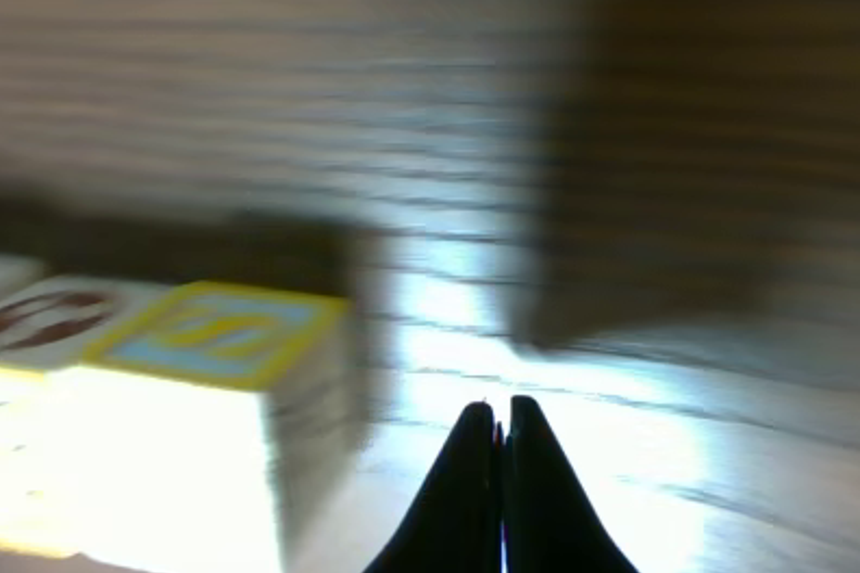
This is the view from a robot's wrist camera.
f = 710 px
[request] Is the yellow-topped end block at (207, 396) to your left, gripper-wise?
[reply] Yes.
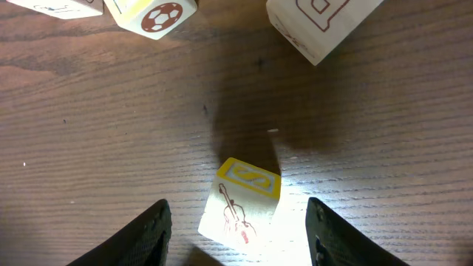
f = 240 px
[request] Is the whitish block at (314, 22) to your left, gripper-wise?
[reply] No.
